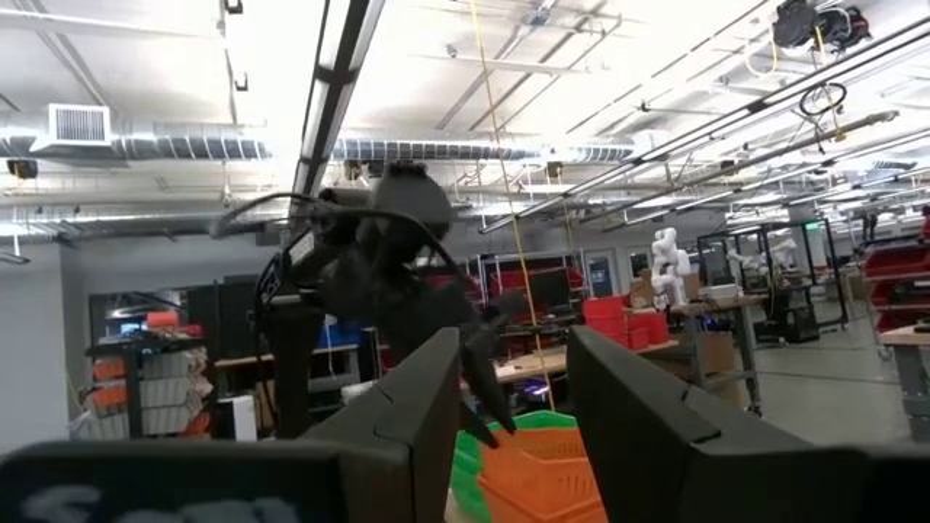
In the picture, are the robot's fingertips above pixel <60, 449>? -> yes
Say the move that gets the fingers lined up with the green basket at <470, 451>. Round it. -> left: 1 cm; down: 30 cm
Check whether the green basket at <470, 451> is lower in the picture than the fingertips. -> yes
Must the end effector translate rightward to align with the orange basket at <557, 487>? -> yes
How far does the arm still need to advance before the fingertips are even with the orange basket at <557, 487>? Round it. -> 17 cm
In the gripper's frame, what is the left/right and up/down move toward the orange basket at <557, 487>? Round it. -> right: 6 cm; down: 22 cm
